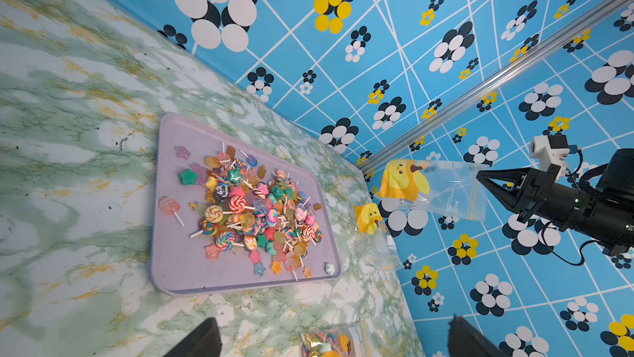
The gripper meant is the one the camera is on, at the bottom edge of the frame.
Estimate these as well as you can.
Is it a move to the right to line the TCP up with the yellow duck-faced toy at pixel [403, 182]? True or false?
True.
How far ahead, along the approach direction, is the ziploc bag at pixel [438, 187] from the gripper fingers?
Estimated 36.3 cm.
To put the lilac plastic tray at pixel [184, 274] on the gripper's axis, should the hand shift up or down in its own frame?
To aim directly at the lilac plastic tray at pixel [184, 274], the end effector must shift, in its own frame, down.
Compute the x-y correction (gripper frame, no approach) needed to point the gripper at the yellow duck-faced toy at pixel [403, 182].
To line the gripper up with the yellow duck-faced toy at pixel [403, 182] in its own frame, it should move 15.5 cm to the right and 10.9 cm down.
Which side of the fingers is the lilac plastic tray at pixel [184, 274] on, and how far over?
18.6 cm to the left, more or less.
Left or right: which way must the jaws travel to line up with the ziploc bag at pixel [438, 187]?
Right.
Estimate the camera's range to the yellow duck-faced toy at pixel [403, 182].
The yellow duck-faced toy at pixel [403, 182] sits about 49.4 cm away.
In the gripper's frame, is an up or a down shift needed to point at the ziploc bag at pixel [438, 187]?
In the gripper frame, pointing straight at the ziploc bag at pixel [438, 187] requires the gripper to move down.
